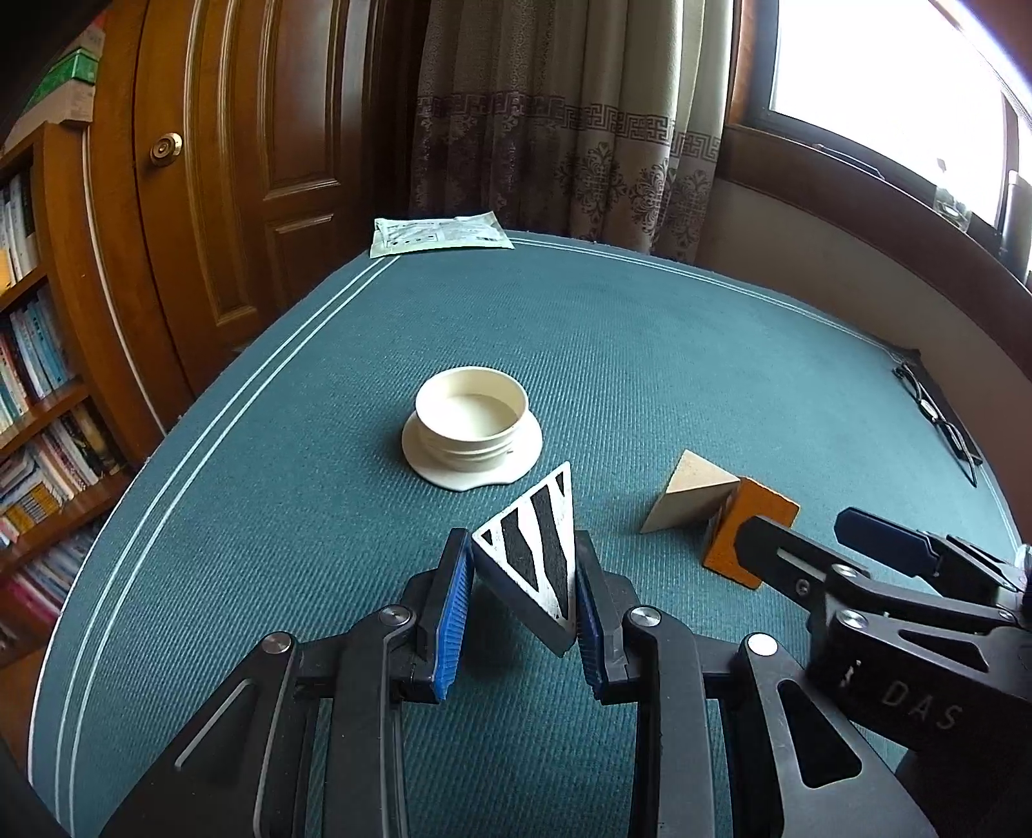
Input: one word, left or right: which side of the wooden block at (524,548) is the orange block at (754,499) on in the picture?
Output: right
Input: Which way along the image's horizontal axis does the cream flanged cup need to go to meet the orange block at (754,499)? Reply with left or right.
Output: right
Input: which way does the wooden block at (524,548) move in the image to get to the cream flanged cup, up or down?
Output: up
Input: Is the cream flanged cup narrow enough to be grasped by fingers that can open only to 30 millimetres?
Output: no
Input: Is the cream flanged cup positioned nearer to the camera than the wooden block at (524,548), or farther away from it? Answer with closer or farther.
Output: farther
